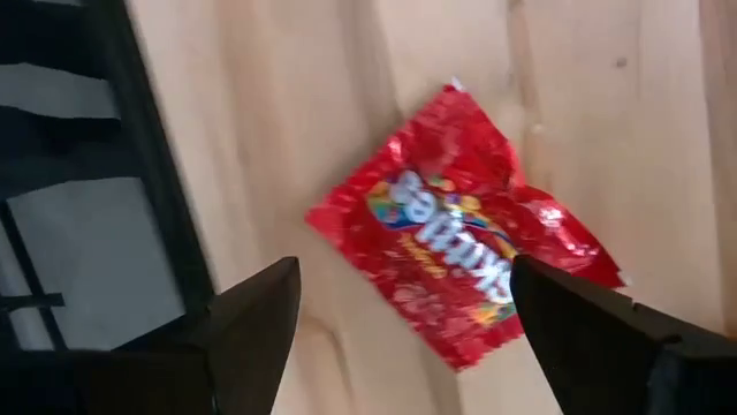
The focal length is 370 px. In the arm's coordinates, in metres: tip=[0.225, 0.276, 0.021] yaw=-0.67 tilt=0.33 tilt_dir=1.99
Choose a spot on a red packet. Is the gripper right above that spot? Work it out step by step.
Red packet: pixel (462, 271)
Going straight down, the gripper lands at: (425, 246)
Error right in the image: about 0.013 m
Error up in the image: about -0.008 m
Image right, in the arm's axes = (cos(yaw), sin(yaw)) = (cos(-0.67), sin(-0.67)) = (0.784, -0.621)
Image up, in the arm's axes = (-sin(yaw), cos(yaw)) = (0.621, 0.784)
Move = error right * image right + error up * image up = 0.013 * (0.784, -0.621) + (-0.008) * (0.621, 0.784) = (0.005, -0.014) m
Target = tip + move = (0.225, 0.276) + (0.005, -0.014) = (0.230, 0.262) m
Length of the move = sqrt(0.005^2 + (-0.014)^2) = 0.015 m
Lined up (within 0.02 m)? 0.015 < 0.02, so yes
